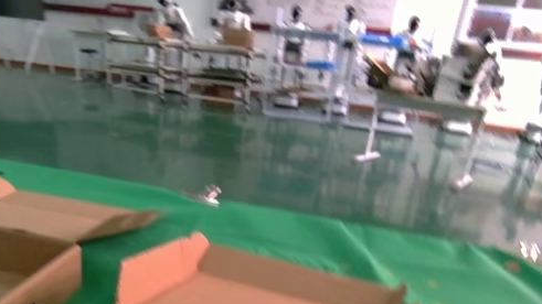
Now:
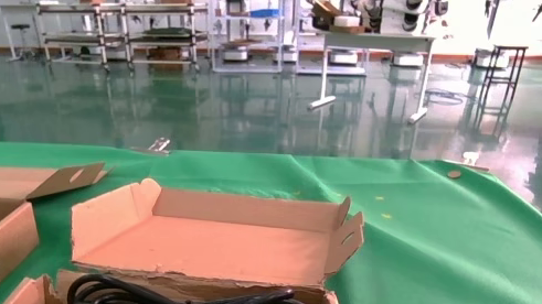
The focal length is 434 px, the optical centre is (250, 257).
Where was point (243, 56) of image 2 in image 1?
[293, 103]
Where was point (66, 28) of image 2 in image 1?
[130, 57]
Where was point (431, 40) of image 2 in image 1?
[483, 111]
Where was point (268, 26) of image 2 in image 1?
[322, 78]
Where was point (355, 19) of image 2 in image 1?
[410, 82]
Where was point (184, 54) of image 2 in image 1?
[237, 94]
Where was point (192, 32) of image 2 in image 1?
[248, 75]
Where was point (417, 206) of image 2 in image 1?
[474, 300]
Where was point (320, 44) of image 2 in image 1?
[371, 101]
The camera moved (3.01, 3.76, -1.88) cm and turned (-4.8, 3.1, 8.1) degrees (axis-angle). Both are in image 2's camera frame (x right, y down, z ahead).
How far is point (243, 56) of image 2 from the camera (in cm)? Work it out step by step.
In image 1: (293, 103)
Lens distortion: small
Without the rotation = (293, 103) rotated by (4.8, -3.1, -8.1) degrees = (245, 58)
Disparity in x = 245 - 243 = 2 px, too small to triangulate
Depth by eye ≈ 476.5 cm
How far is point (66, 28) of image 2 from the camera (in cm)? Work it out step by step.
In image 1: (130, 57)
Lens distortion: small
Without the rotation = (130, 57) rotated by (4.8, -3.1, -8.1) degrees = (67, 29)
Disparity in x = 67 - 66 = 1 px, too small to triangulate
Depth by eye ≈ 501.0 cm
